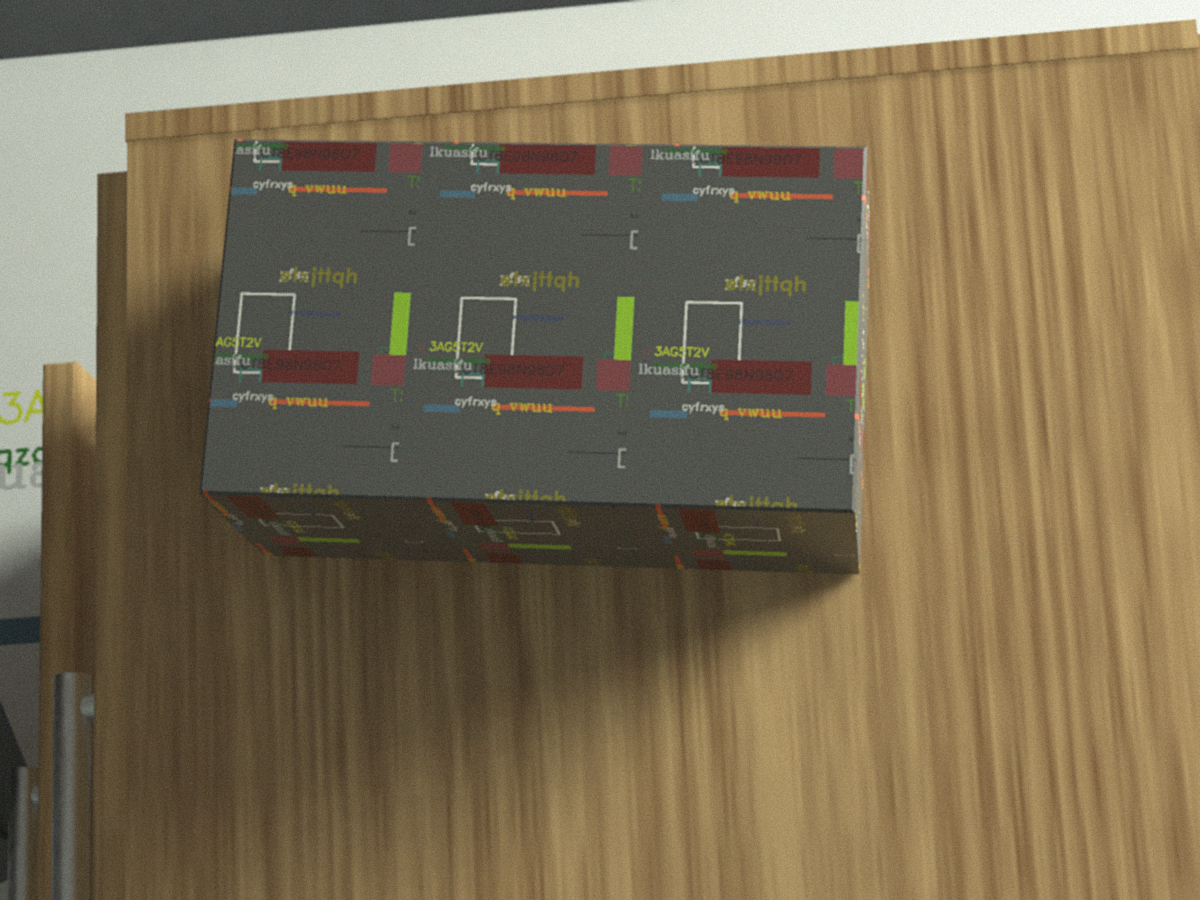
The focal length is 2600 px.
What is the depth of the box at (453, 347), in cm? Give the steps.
True size ≈ 15.8 cm
Endpoints: (214, 340), (865, 360)
Apparent size = √((865 − 214)² + (360 − 340)²) = 651 px
Distance = focal length × true size ÷ apparent size = 2600 × 15.8 ÷ 651 = 63.1 cm
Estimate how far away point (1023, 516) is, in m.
0.667
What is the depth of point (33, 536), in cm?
105.8
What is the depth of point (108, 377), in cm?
71.6
